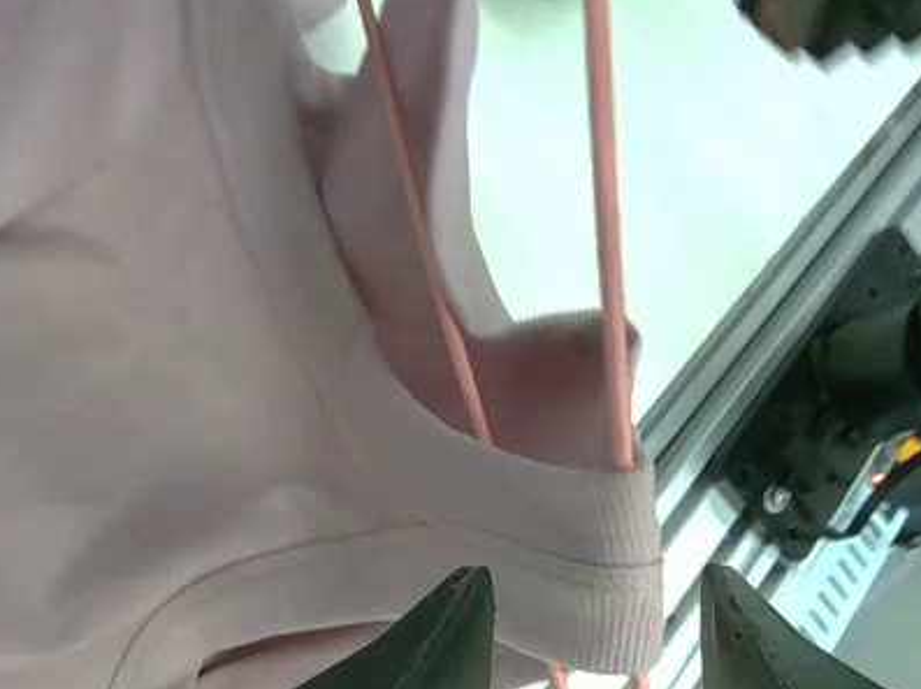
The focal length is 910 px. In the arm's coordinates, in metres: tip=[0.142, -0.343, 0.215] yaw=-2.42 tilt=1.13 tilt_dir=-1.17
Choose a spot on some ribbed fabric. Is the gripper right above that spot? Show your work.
Ribbed fabric: pixel (154, 455)
Spot straight below the gripper: (310, 607)
Error right in the picture ≈ -0.047 m
Error up in the picture ≈ 0.047 m
Picture right, in the arm's axes = (cos(yaw), sin(yaw)) = (cos(-2.42), sin(-2.42)) = (-0.751, -0.661)
Picture up, in the arm's axes = (-sin(yaw), cos(yaw)) = (0.661, -0.751)
Move = error right × picture right + error up × picture up = -0.047 × (-0.751, -0.661) + 0.047 × (0.661, -0.751) = (0.066, -0.004) m
New position = tip + move = (0.142, -0.343) + (0.066, -0.004) = (0.208, -0.347) m
Length of the move = √(0.066² + (-0.004)²) = 0.066 m
Lined up (within 0.02 m)? 0.066 ≥ 0.02, so no
